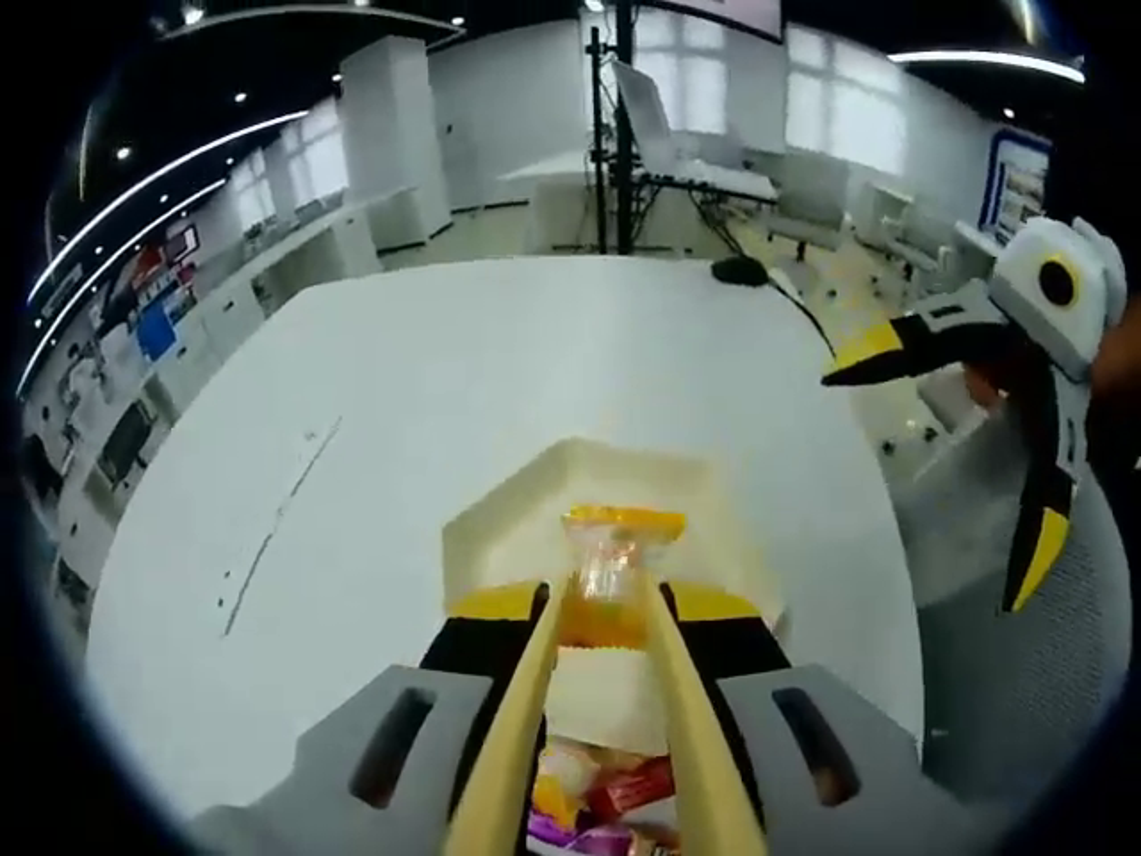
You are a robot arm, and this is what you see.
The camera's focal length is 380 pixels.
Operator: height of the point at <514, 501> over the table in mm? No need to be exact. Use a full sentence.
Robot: Measured up from the table, the point at <514, 501> is at 18 mm.
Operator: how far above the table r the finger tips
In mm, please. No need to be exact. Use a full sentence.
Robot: The fingertips are 118 mm off the table.
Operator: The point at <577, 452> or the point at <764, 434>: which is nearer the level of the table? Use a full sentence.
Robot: The one that's lower is the point at <764, 434>.
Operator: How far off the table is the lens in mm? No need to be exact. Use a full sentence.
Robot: The lens's height over the table is 242 mm.
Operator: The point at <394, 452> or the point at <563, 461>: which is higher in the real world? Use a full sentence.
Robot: Of the point at <394, 452> and the point at <563, 461>, the point at <563, 461> is higher.
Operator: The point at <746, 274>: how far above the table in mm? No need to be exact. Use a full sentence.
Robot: The point at <746, 274> is 17 mm above the table.
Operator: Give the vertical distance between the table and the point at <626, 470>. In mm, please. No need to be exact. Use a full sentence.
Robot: Measured up from the table, the point at <626, 470> is at 18 mm.
